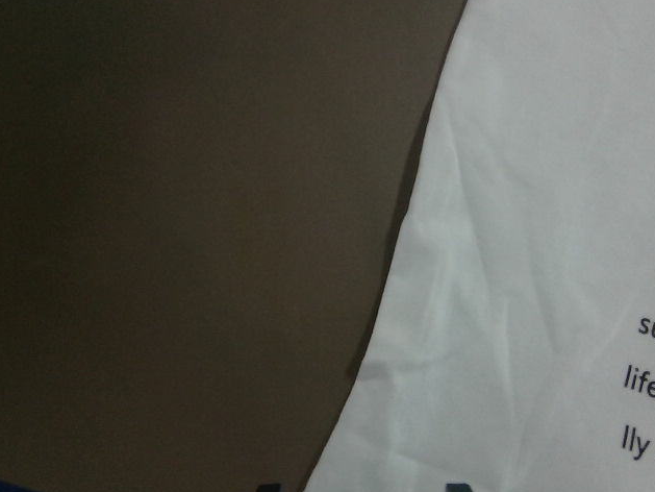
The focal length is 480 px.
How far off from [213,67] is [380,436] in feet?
0.50

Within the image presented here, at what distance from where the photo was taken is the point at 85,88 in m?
0.18

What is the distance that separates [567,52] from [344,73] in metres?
0.10

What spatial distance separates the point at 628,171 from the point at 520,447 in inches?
4.73

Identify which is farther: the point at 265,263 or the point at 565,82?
the point at 565,82

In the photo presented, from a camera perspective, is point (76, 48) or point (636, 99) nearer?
point (76, 48)

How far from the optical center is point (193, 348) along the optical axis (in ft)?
0.57

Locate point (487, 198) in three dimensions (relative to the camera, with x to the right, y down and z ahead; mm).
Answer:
(63, -19, 191)

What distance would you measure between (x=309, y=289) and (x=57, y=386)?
9.3 cm

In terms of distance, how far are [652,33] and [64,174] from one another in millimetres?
248

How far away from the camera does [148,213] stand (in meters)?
0.18

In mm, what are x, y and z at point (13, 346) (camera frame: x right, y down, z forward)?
(-108, 34, 166)

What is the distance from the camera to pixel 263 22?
0.19 meters

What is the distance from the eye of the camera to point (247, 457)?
0.17 metres

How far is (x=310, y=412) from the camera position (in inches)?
6.90

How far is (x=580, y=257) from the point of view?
0.632 feet

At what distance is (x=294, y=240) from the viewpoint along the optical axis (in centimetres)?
18.1

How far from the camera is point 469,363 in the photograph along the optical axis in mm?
183

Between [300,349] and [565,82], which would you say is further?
[565,82]

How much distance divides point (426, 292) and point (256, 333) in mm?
65

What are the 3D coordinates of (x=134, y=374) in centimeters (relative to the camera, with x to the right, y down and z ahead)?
(-6.7, 4.5, 17.0)
